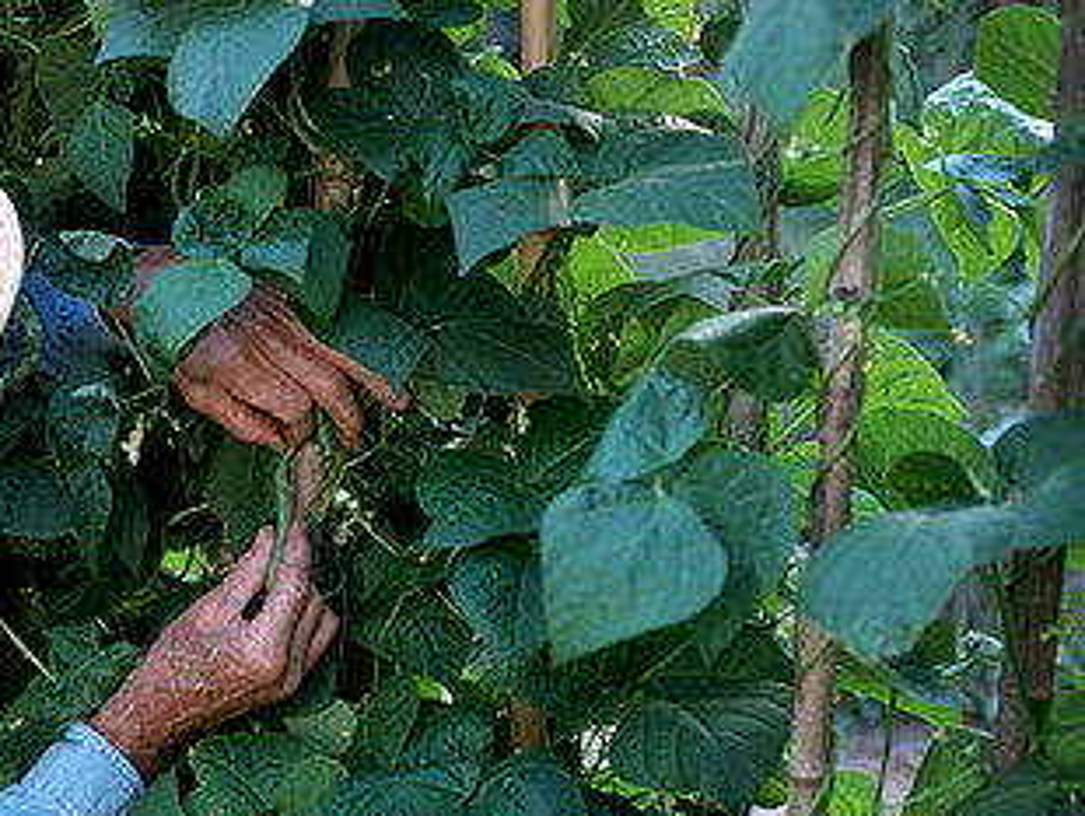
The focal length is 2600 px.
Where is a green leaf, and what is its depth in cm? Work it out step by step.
Pixel: (897, 572)
Opposite edges: (810, 614), (1013, 516)
Apparent size = sqrt((1013 - 810)^2 + (614 - 516)^2) = 225 px
Real size ≈ 12.6 cm
Distance from the camera = focal length * real size / apparent size = 2600 * 12.6 / 225 = 145.6 cm
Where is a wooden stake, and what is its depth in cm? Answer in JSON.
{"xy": [838, 457], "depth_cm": 157.7}
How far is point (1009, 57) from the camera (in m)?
1.728
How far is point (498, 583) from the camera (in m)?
1.720
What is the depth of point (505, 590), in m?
1.716
